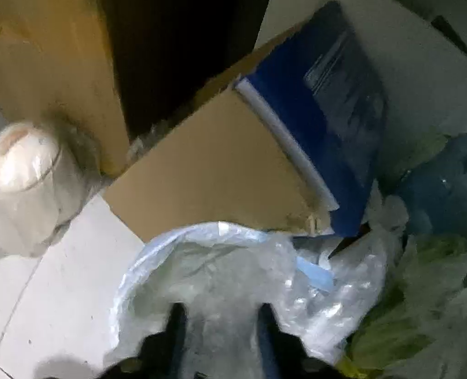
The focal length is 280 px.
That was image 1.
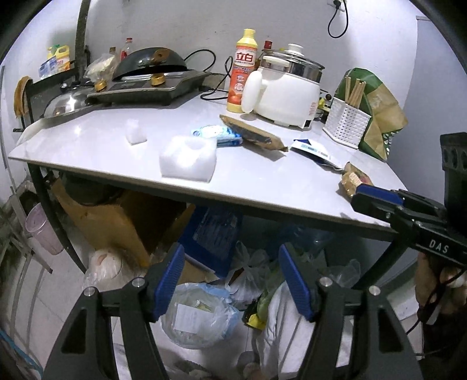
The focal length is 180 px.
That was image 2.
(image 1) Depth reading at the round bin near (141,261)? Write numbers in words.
Twenty-seven centimetres
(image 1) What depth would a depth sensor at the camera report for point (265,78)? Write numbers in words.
Twenty centimetres
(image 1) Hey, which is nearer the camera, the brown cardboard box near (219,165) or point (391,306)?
The brown cardboard box near (219,165)
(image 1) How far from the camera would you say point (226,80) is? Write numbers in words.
Fifty centimetres
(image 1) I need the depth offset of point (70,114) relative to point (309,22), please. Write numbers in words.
Twenty-one centimetres
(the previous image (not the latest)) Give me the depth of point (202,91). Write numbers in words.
Fifty-five centimetres
